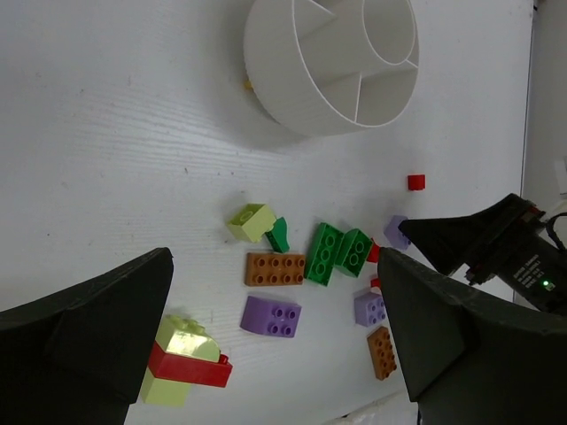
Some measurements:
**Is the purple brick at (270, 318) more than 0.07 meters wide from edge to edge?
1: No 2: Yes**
1

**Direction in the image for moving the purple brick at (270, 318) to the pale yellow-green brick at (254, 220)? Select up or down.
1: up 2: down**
1

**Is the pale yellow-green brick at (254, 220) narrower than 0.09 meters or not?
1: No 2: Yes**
2

